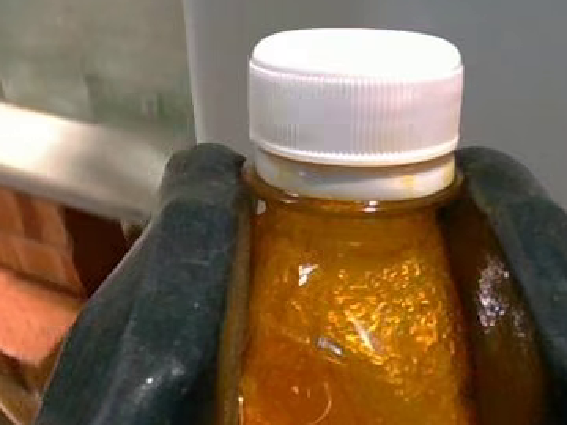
1. The white cap — how wide is it in reality?
Just about 0.026 m.
2. Compute the depth of the orange bottle in camera coordinates.
It's 0.075 m away.
3. Depth reading at the white cap?
Looks like 0.071 m.
